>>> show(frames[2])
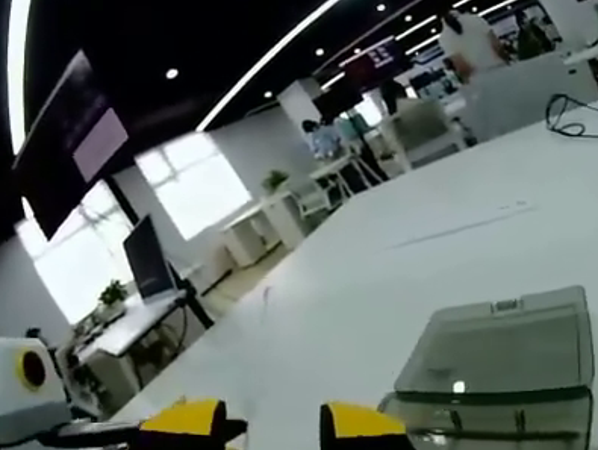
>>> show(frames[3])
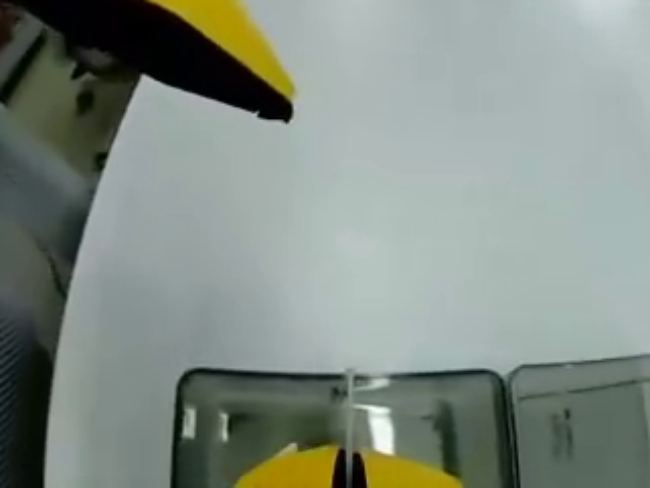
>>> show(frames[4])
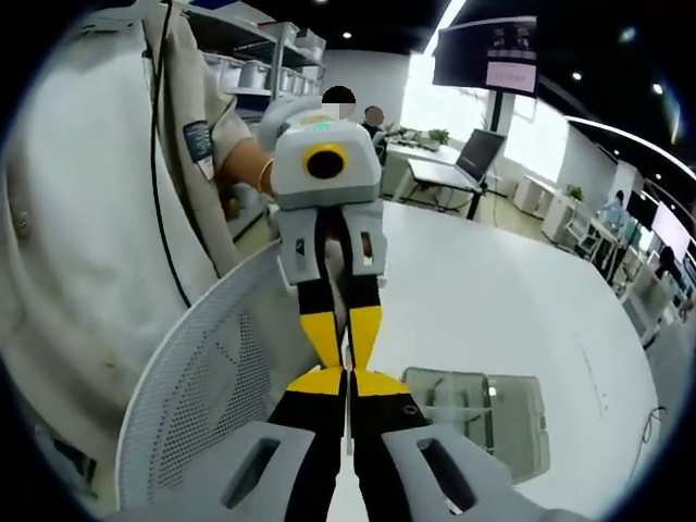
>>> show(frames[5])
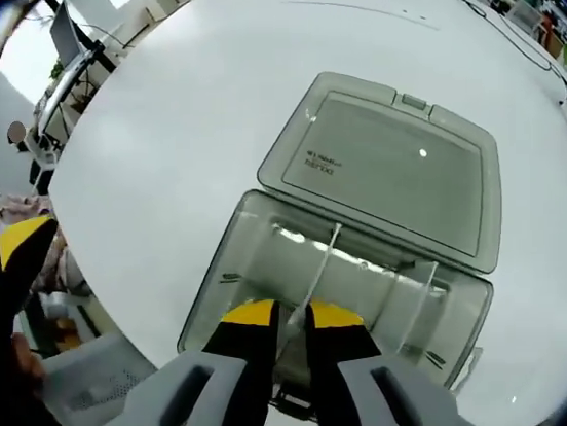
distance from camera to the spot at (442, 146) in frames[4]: 10 feet.
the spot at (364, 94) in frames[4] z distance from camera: 12 feet.
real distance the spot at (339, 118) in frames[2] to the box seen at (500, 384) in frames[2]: 13 feet.
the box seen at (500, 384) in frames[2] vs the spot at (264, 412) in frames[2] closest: The box seen at (500, 384) in frames[2].
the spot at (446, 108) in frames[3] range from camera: 1 foot.
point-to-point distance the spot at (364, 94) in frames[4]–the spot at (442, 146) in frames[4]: 7 feet.
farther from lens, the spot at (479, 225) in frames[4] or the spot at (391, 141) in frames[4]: The spot at (391, 141) in frames[4].
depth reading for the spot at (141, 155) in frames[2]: 16 feet.
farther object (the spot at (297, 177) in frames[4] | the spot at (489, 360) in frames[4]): The spot at (489, 360) in frames[4].
